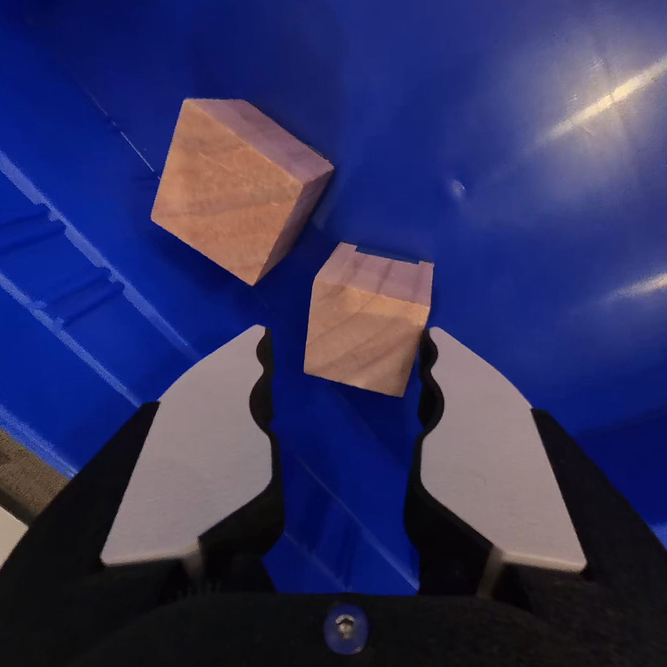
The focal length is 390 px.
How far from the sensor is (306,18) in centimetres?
12.8

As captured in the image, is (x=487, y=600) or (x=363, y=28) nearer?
(x=487, y=600)

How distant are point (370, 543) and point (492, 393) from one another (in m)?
0.115

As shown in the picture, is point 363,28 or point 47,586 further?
point 363,28

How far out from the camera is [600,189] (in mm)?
130

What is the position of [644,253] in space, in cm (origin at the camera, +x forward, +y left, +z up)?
(13.5, -11.1, 2.8)

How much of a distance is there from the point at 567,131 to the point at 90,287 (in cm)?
15.8

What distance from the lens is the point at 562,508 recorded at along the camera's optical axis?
0.066 m

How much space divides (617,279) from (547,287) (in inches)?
0.94

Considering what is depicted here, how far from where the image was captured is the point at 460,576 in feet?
0.183

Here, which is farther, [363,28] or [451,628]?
[363,28]

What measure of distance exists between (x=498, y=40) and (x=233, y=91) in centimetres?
8.7

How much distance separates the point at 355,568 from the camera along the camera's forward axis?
0.159m

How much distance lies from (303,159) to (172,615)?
0.122 m

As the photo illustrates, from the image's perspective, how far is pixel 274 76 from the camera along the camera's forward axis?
0.138 m

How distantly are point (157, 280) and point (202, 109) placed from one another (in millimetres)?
59

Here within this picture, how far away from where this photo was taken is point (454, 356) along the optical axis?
0.109m

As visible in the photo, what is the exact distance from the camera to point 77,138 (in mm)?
143

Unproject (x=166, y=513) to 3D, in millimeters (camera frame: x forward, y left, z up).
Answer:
(66, 28, -31)

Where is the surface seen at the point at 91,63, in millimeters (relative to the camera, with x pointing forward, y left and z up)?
(150, 86, 96)

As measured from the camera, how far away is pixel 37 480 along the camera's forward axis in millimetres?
1801
